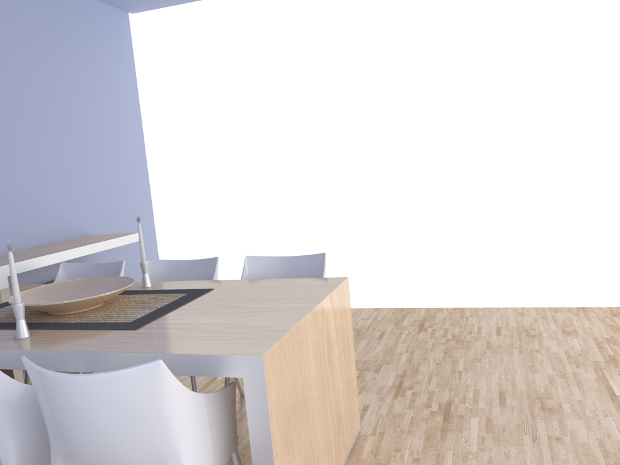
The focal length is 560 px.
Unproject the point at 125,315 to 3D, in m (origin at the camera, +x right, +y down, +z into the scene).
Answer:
(-0.72, 0.32, 2.16)

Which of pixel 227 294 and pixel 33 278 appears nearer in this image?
pixel 227 294

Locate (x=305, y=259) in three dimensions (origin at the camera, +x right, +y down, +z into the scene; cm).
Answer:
(-2, 14, 285)

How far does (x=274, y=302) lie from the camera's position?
7.11 feet

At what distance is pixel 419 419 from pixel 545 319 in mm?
1774

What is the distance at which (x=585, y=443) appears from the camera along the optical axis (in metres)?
2.29

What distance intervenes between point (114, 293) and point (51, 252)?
141cm

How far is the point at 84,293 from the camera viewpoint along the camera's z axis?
8.20 ft

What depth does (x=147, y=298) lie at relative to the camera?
243 cm

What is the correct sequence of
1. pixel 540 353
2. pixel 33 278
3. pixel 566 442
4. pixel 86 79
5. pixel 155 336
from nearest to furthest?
pixel 155 336 < pixel 566 442 < pixel 540 353 < pixel 33 278 < pixel 86 79

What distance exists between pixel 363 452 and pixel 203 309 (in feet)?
3.06

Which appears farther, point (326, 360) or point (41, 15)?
point (41, 15)

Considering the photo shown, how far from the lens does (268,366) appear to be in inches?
62.8

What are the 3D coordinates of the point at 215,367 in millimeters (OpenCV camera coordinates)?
(-273, 390, 1612)

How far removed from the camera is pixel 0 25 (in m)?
3.62

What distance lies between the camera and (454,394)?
287cm

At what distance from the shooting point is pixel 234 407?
68.5 inches

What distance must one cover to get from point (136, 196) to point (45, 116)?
3.74 ft

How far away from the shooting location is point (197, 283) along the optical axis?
8.78 ft

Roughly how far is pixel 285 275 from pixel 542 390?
56.0 inches

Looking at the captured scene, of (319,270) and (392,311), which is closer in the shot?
(319,270)

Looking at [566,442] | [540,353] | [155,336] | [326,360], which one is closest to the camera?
[155,336]

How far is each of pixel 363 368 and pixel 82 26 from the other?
3365 millimetres
